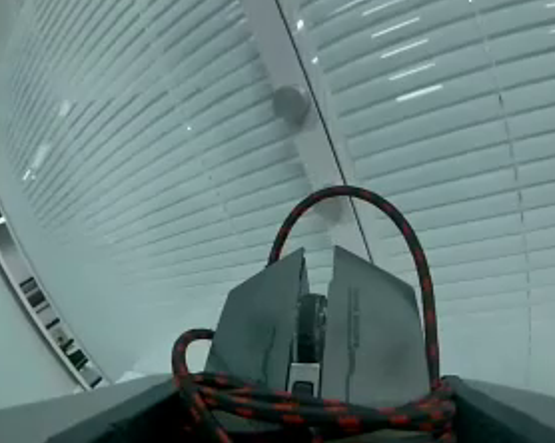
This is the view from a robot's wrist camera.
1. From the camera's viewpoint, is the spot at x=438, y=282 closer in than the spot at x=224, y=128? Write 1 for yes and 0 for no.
1
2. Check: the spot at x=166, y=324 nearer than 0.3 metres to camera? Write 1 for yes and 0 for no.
0
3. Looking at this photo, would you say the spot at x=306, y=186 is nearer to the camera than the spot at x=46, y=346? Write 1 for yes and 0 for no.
1
